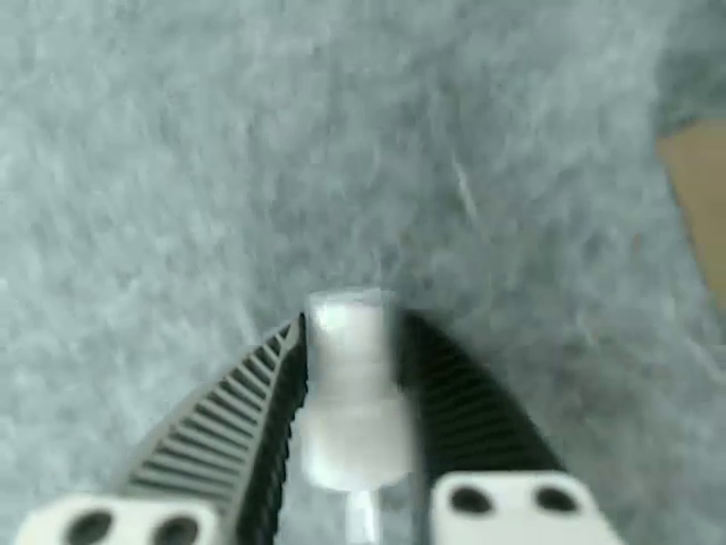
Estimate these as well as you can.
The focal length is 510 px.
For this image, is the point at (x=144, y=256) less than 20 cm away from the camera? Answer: Yes.
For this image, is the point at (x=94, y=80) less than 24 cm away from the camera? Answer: Yes.
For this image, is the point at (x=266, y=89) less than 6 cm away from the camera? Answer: No.
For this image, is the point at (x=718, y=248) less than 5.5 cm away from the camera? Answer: No.
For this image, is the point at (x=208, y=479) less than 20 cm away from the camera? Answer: Yes.
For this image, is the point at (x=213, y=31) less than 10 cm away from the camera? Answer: No.
